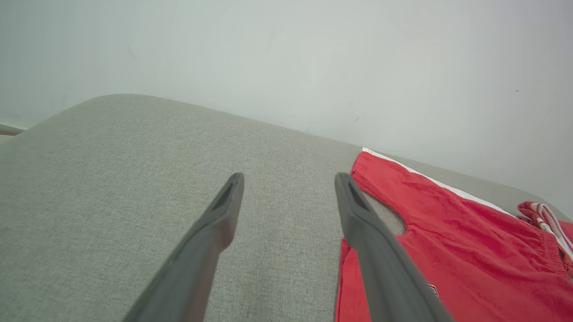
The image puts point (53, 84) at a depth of 20 inches.
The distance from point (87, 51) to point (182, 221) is 21 inches.
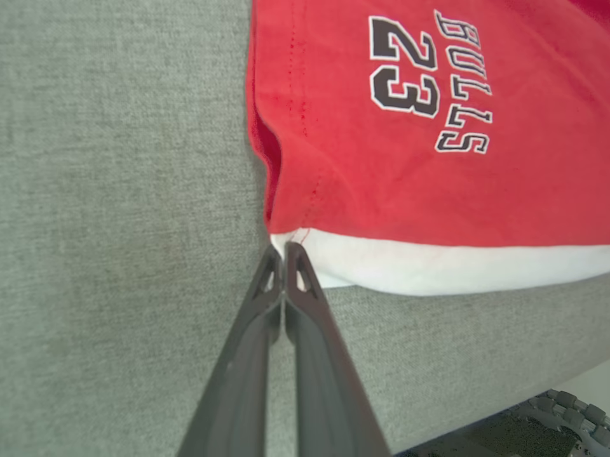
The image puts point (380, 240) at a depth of 4 inches.
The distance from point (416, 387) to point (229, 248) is 3 inches.
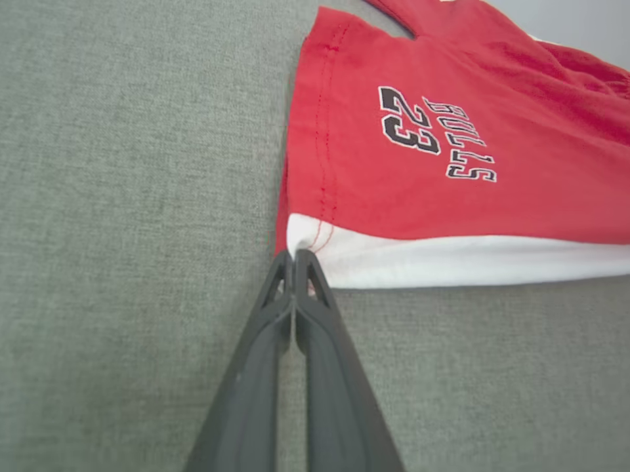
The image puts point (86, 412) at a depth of 3 inches.
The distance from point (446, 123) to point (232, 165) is 4 inches.
